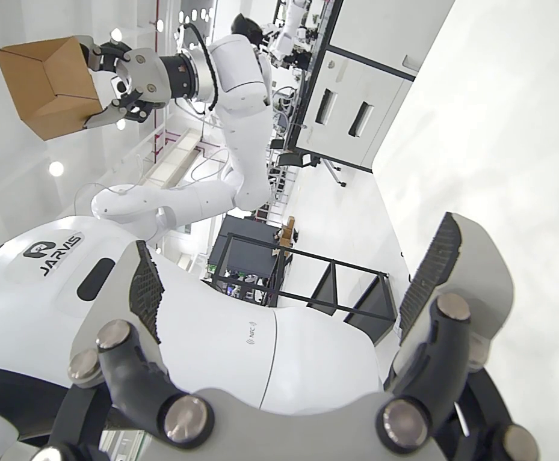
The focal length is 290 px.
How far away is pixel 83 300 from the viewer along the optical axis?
14.33 inches

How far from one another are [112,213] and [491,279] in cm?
61.1

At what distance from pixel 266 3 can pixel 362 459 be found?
6884mm

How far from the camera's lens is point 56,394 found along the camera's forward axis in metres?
0.326

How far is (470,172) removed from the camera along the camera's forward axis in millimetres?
396

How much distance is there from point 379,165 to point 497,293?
2.410 ft

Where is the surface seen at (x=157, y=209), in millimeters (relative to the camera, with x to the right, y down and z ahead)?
(-249, -42, 601)

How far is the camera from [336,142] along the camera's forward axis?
1.062m

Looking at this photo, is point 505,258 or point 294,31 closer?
point 505,258

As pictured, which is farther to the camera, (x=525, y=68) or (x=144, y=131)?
(x=144, y=131)

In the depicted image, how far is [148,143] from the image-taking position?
21.748ft

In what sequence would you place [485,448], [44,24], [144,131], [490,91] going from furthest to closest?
[144,131] → [44,24] → [490,91] → [485,448]

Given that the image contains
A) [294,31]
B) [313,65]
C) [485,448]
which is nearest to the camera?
[485,448]

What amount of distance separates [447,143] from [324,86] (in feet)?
1.909

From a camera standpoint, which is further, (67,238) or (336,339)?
(336,339)

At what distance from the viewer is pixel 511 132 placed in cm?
33.5

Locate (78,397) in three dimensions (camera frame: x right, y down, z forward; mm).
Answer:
(-49, 40, 71)

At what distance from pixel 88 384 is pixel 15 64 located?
0.391 metres

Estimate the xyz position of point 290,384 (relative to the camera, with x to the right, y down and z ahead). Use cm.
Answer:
(1.3, 22.0, 41.0)

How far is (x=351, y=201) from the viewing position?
3205mm

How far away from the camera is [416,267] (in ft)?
1.543

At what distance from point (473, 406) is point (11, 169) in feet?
20.767

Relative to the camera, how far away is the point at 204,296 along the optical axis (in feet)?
1.594
